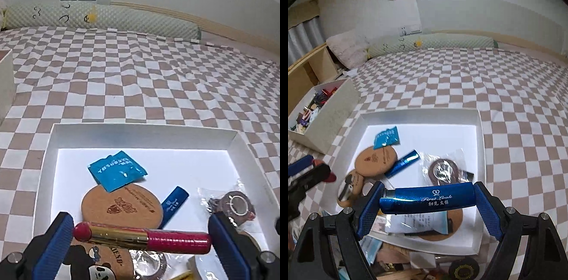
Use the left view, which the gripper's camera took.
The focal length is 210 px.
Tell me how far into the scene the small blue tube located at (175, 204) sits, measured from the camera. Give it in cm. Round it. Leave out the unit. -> 26
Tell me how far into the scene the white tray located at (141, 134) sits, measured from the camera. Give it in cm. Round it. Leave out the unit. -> 33
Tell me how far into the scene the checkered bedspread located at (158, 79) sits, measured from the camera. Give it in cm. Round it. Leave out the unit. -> 52
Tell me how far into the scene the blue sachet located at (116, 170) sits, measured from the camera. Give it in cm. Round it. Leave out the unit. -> 29
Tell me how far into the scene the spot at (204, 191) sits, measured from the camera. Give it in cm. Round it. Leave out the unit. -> 30
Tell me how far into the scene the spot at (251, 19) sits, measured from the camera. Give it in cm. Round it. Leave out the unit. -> 94
